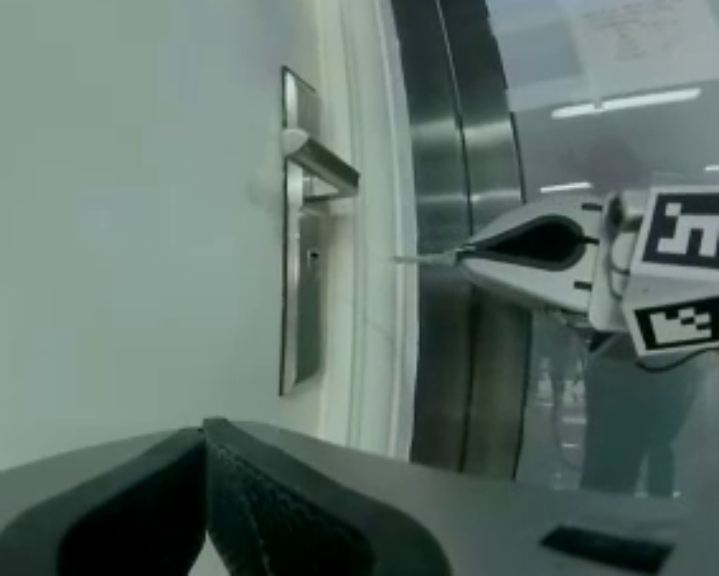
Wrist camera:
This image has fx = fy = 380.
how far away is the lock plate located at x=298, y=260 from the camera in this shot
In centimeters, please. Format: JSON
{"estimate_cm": 36.9}
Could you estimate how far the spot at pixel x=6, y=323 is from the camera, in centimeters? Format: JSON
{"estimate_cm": 12.8}
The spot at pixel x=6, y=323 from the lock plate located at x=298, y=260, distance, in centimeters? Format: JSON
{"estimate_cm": 26.7}
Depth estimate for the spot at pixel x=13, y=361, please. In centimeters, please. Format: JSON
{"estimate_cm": 13.2}
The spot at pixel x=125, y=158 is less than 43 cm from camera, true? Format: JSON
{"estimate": true}
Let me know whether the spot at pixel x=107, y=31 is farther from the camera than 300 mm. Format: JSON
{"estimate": false}
